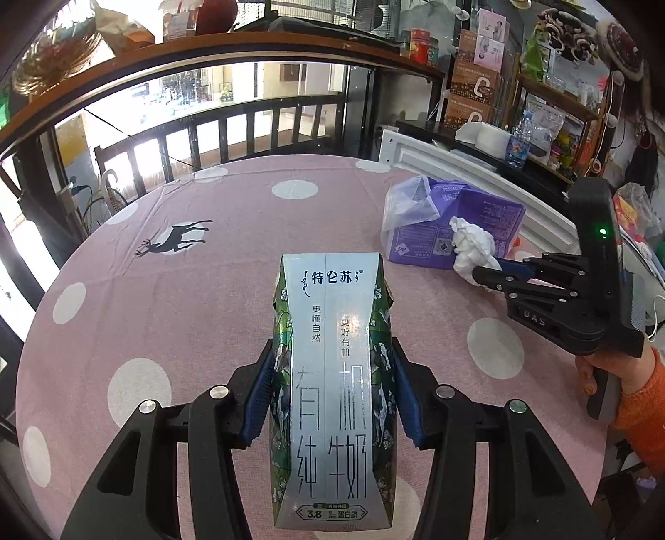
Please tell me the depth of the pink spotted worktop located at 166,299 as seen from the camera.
21.3 cm
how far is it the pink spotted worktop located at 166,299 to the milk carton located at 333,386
20.9 cm
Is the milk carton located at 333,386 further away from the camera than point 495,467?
yes
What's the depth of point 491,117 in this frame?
69.7 cm
